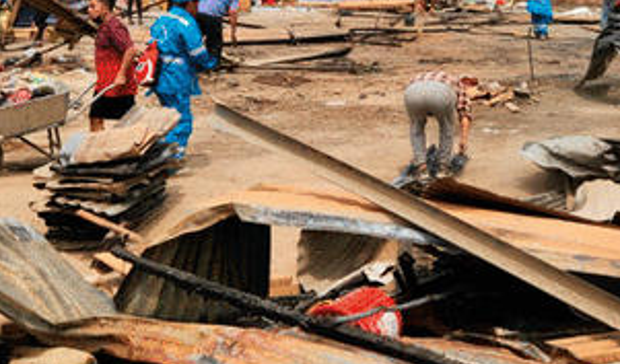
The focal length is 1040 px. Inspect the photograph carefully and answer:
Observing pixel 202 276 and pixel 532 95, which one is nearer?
pixel 202 276

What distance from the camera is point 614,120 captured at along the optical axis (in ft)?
38.2

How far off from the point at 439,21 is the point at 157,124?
16411 millimetres

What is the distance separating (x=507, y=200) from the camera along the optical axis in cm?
507

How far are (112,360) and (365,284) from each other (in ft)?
4.48

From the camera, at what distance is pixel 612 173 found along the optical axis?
692cm

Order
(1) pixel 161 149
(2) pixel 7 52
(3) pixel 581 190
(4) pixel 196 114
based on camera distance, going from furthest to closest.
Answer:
(2) pixel 7 52
(4) pixel 196 114
(1) pixel 161 149
(3) pixel 581 190

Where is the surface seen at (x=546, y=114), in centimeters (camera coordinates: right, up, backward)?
(282, 81, -1219)

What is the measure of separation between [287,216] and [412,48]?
49.2 feet

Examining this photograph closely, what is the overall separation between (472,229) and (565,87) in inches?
416

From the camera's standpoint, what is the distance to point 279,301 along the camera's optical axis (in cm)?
508

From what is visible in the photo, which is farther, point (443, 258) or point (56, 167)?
point (56, 167)

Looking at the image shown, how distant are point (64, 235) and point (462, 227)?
4.03 m

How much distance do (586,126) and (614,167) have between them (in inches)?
177

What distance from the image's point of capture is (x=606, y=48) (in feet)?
41.9

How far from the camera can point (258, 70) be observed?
16311 mm

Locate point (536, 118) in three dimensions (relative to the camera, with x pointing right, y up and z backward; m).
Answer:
(2.64, 0.74, -11.93)

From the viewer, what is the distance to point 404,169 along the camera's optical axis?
9315 millimetres

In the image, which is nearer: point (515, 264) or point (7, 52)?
point (515, 264)

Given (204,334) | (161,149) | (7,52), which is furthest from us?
(7,52)

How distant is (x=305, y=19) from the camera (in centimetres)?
2648

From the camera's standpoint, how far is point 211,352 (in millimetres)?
3739

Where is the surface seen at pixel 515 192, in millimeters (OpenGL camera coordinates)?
(1710, -88, -8545)
